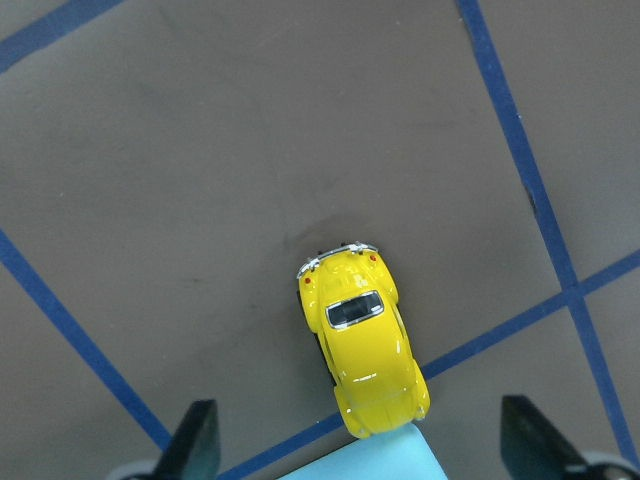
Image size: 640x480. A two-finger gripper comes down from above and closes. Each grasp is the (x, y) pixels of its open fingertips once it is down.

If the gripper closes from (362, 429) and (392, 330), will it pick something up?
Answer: No

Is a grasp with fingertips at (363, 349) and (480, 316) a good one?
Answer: No

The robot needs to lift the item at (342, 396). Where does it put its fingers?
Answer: [[305, 357], [419, 316]]

